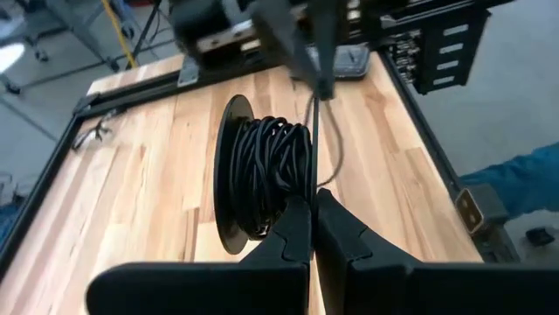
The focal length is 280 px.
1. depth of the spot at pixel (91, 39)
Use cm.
247.5 cm
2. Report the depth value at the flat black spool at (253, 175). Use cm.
12.4 cm
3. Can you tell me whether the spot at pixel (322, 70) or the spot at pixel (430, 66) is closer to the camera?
the spot at pixel (322, 70)
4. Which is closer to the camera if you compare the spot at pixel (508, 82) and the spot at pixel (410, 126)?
the spot at pixel (410, 126)
